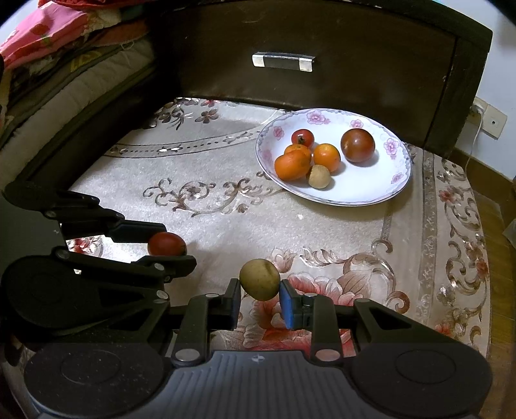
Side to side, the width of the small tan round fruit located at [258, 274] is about 2.7 cm.
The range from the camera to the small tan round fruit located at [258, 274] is 14.0 cm.
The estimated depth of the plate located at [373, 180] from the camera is 24.3 cm.
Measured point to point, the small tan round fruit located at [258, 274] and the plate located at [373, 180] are 18.3 cm apart.
